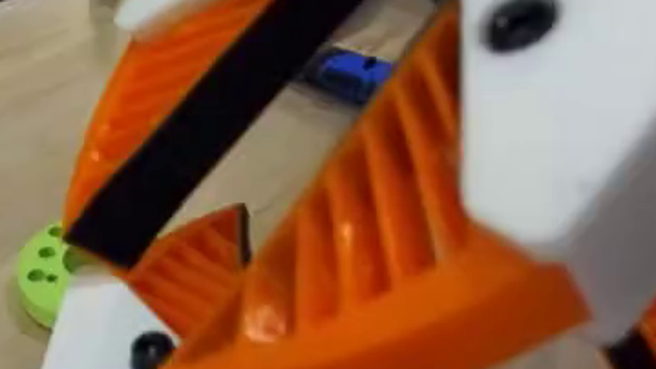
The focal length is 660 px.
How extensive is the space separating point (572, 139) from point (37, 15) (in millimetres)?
689

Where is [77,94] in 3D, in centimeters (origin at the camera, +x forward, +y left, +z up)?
(55.2, 21.5, 7.8)

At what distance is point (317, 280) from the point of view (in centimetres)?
10.3

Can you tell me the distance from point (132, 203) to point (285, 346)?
54 millimetres

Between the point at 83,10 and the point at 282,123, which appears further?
the point at 83,10

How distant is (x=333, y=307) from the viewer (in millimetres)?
101

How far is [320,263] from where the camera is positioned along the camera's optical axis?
0.341 ft

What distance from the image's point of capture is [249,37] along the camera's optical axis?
145 mm

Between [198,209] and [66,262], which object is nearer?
[66,262]

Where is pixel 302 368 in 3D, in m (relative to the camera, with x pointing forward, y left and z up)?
(0.098, 0.004, -0.027)

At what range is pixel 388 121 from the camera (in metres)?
0.11

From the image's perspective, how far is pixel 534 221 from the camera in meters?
0.09

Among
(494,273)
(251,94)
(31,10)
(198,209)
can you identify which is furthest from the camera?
(31,10)

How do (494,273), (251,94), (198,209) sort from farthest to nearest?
1. (198,209)
2. (251,94)
3. (494,273)

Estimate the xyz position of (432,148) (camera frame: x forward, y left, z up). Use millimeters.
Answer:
(102, -15, 5)

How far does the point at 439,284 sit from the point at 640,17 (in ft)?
0.14

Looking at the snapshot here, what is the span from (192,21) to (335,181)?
68 millimetres

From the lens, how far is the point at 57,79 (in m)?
0.57

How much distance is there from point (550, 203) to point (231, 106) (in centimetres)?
7.9

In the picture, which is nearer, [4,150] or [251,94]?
[251,94]

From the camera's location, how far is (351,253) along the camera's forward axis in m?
0.10

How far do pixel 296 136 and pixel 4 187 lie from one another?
0.23 meters

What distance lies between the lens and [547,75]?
0.306 feet
